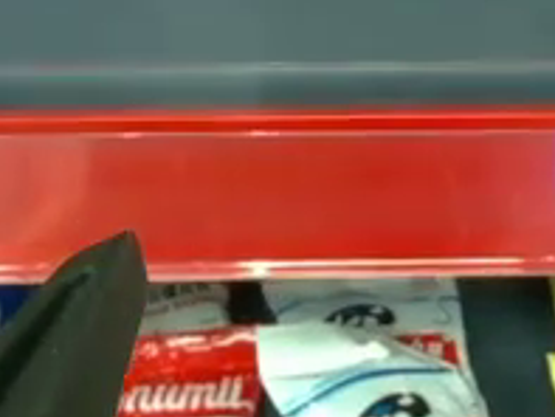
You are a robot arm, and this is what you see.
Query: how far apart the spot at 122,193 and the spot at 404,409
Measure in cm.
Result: 35.2 cm.
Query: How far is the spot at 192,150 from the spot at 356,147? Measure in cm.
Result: 3.5 cm.
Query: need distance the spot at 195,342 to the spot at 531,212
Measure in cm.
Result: 43.0 cm.
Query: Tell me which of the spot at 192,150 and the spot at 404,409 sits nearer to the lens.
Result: The spot at 192,150.
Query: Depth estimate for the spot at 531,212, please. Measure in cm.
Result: 20.3 cm.
